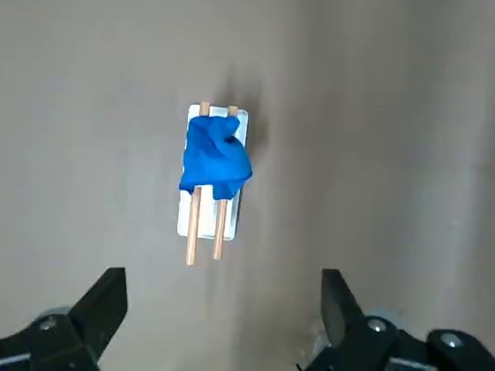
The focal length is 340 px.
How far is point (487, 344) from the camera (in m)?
0.674
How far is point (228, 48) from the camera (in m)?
0.600
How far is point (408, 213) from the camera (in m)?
0.640
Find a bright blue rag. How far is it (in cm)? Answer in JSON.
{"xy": [216, 159], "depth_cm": 43.2}
